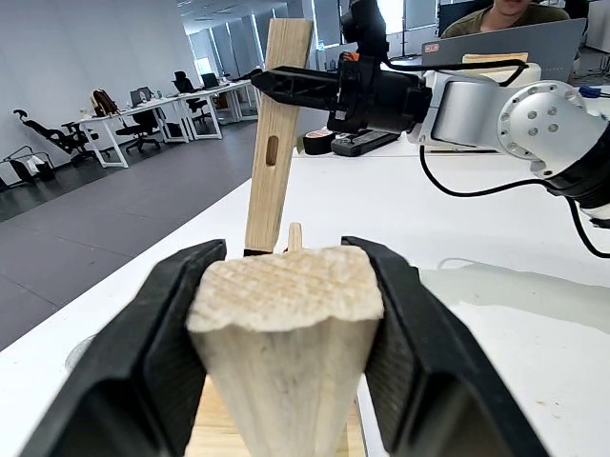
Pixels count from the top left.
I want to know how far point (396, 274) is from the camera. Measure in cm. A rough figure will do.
7
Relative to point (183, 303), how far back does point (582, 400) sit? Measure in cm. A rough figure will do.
15
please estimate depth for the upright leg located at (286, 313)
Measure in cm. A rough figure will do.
6
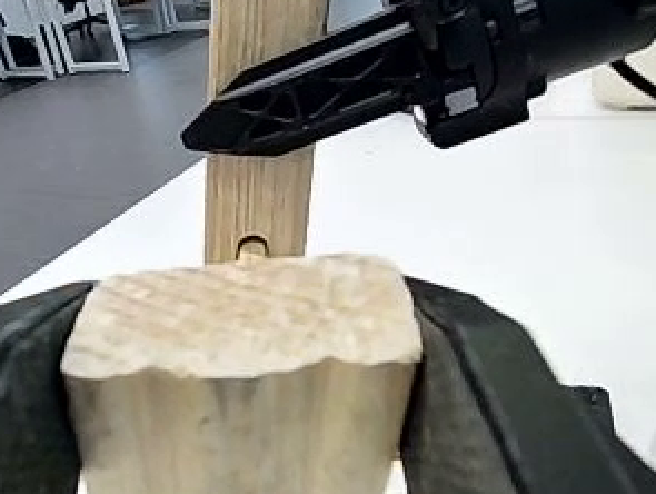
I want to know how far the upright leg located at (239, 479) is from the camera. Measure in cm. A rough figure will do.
8
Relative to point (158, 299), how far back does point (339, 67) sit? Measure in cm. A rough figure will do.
12
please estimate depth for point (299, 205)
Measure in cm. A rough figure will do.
24
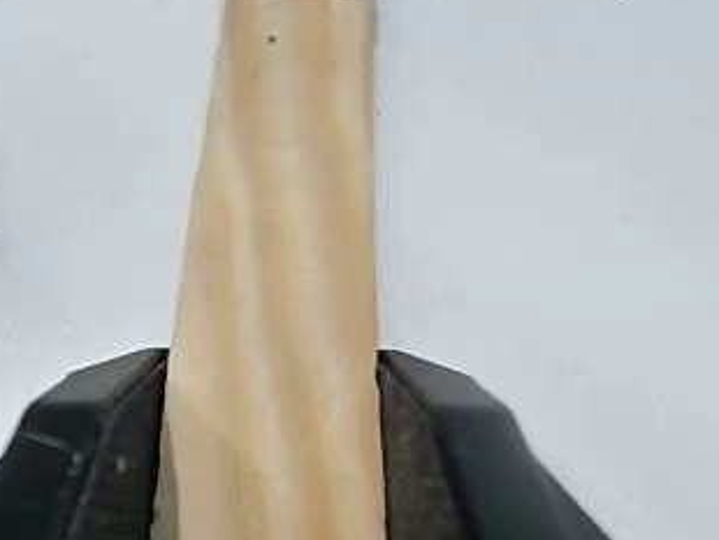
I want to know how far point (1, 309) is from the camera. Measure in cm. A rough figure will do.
11
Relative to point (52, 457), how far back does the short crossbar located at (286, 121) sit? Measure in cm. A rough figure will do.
5
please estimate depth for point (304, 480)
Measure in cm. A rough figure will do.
9
